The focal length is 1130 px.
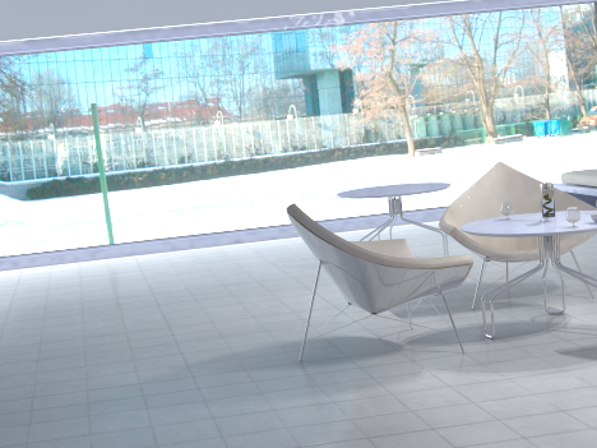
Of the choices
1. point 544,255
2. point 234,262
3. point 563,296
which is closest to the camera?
point 544,255

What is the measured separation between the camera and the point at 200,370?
5422 mm

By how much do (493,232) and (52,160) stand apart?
23.2 feet

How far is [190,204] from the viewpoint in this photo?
11874 mm

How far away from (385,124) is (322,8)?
234 centimetres

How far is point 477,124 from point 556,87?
3.20 ft

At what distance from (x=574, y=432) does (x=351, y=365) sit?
1445 mm

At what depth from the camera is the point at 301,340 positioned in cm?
593

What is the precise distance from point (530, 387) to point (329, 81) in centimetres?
775

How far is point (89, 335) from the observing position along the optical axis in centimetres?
657

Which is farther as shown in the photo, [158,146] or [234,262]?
[158,146]

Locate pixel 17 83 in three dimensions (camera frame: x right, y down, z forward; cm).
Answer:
(-287, -143, 1141)

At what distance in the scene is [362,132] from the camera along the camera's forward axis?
479 inches

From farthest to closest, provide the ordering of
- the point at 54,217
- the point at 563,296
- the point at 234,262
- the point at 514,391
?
the point at 54,217 → the point at 234,262 → the point at 563,296 → the point at 514,391

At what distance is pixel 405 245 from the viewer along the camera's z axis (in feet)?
19.6

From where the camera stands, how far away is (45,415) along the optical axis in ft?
15.9

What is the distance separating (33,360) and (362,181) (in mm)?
6685

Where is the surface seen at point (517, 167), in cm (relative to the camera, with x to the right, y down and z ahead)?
(238, -61, 1256)

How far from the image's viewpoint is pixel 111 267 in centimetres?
950

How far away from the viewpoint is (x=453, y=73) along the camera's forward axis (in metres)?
12.3

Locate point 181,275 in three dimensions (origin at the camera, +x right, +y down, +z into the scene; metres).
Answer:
(-0.90, 0.39, 8.68)

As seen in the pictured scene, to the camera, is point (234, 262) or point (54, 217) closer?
point (234, 262)

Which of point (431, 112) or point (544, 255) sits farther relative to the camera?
point (431, 112)
